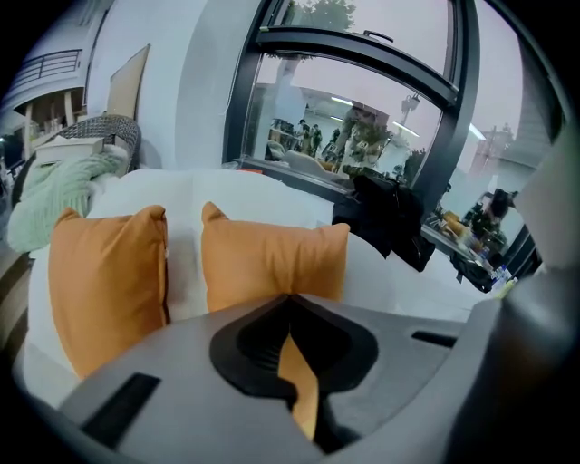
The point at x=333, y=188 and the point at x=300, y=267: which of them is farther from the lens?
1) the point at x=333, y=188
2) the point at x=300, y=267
1

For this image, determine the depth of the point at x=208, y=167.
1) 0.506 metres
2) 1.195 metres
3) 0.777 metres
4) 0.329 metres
1

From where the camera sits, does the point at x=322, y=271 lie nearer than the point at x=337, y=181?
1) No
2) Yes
2

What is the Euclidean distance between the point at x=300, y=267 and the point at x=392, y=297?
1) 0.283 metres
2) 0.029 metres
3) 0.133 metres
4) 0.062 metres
1

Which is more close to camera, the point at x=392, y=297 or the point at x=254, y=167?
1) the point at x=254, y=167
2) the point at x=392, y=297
2

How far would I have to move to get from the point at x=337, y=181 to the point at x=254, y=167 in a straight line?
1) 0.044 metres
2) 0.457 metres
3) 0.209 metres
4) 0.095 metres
2

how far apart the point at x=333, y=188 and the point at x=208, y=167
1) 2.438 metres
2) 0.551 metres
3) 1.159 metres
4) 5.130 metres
2

